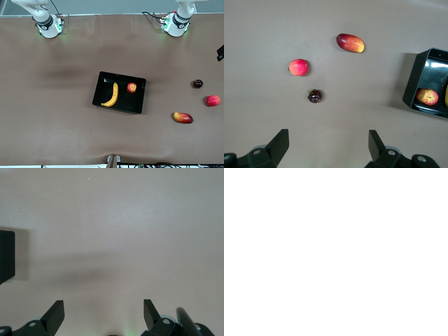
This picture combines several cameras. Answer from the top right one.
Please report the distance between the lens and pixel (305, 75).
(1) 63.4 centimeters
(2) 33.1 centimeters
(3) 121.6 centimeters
(1)
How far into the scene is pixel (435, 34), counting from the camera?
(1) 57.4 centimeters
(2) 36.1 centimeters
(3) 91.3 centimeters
(1)
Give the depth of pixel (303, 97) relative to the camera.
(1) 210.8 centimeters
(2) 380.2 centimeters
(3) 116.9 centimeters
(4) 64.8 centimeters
(4)
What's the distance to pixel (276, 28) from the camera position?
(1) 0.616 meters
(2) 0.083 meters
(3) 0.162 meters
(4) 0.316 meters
(1)
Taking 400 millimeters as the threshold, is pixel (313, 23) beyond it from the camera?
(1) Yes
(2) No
(1)
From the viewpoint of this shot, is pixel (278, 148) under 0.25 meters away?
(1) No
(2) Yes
(2)
